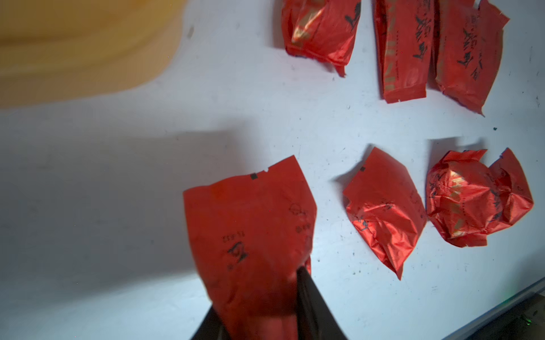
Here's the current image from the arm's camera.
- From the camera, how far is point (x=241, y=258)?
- about 2.7 inches
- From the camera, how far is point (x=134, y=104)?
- about 4.2 inches
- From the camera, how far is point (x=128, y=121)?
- about 4.2 inches
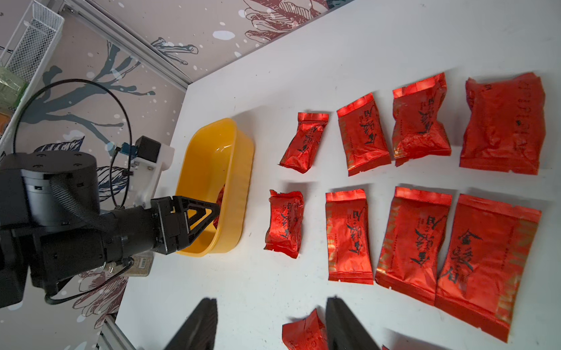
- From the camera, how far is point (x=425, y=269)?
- about 9.0 inches
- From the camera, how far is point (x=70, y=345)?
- about 21.6 inches
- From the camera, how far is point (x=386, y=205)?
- about 11.1 inches
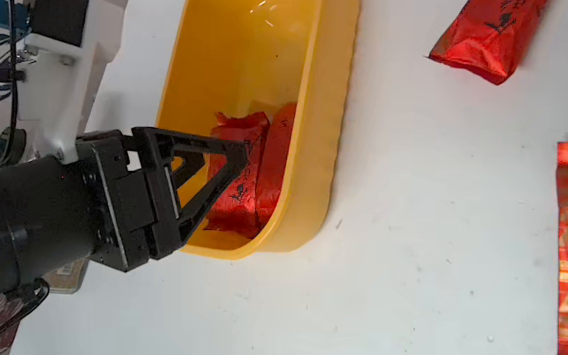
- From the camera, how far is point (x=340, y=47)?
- about 13.8 inches
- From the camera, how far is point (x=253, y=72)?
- about 17.6 inches
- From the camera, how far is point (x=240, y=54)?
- about 17.8 inches
